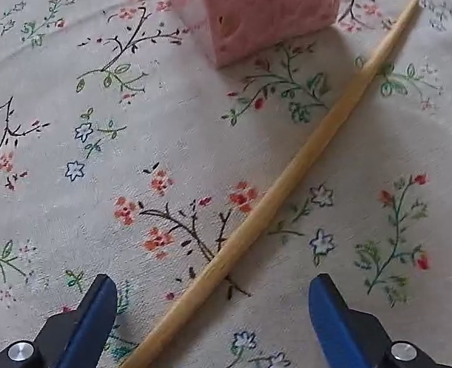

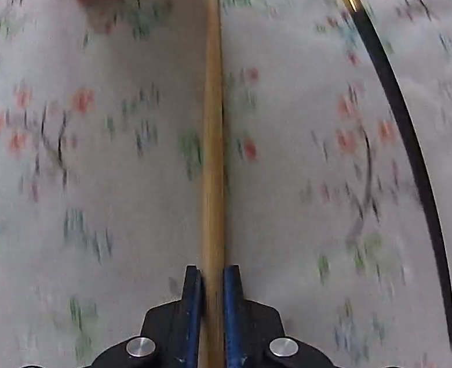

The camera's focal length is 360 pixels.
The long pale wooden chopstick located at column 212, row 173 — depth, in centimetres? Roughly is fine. Around 13 cm.
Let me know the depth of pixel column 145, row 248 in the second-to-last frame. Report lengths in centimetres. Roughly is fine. It's roughly 13 cm from the lens.
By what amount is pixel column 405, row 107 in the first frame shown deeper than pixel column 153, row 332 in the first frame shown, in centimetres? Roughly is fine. Estimated 3 cm.
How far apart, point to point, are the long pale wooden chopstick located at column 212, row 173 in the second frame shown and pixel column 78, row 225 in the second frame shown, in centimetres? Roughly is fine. About 6 cm, straight-line.
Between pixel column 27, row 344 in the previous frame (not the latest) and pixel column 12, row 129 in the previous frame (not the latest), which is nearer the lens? Pixel column 27, row 344 in the previous frame (not the latest), it seems.
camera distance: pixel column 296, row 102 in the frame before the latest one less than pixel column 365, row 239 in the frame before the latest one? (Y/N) N
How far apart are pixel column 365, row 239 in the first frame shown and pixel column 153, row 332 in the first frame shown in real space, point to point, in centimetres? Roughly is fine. 8 cm
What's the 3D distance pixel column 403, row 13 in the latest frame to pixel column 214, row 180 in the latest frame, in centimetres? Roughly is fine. About 14 cm apart.
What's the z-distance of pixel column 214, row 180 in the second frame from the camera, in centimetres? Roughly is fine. Estimated at 13 cm.
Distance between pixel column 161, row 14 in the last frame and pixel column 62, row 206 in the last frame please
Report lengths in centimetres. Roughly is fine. Best guess: 10 cm.
